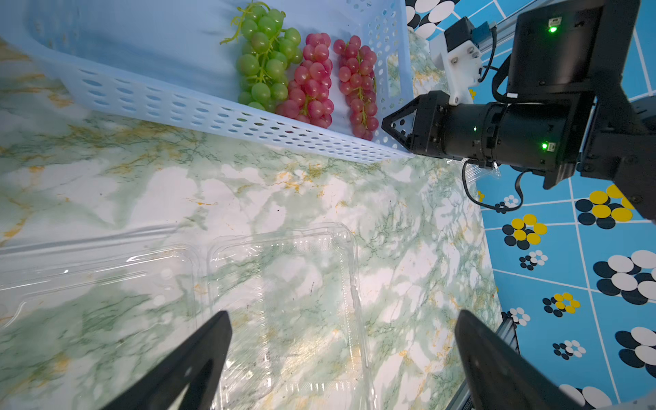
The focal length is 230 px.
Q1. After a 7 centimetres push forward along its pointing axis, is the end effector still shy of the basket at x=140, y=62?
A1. yes

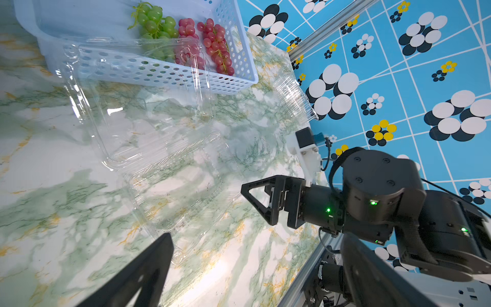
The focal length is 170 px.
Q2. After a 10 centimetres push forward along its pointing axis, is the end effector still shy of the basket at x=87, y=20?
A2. yes

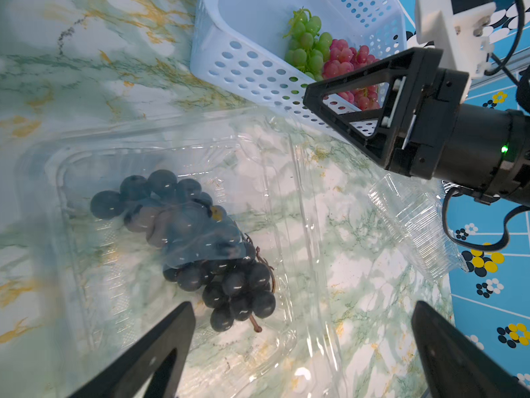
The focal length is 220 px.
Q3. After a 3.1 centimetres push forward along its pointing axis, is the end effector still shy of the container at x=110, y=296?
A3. yes

